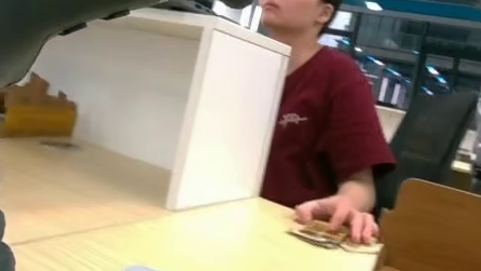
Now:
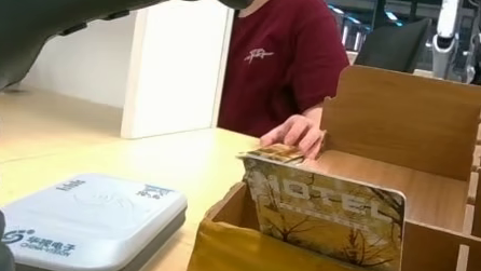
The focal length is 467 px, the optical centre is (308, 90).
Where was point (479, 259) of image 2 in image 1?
out of view
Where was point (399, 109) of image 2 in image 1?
[463, 231]
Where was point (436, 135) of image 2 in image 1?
out of view
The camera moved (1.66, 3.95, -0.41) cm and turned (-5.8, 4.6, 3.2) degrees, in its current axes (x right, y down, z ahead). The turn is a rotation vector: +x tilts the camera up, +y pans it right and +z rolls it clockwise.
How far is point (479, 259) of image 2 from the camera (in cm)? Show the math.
In image 1: out of view, so can't triangulate
Depth by eye ≈ 17.4 cm
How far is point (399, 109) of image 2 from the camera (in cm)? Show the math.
In image 1: (463, 231)
Lens distortion: small
With the camera's turn undone = (463, 231) rotated by (5.8, -4.6, -3.2) degrees = (425, 171)
Parallax in y = 171 - 109 = 62 px
Pixels from centre = 171 - 90 = 81 px
Depth = (focal length × move down - pixels from centre × move ahead) / parallax = (467 × 3.95 - 81 × (-0.41)) / 62 = (1844.65 - (-33.21)) / 62 = 1877.86 / 62 = 30.3 cm
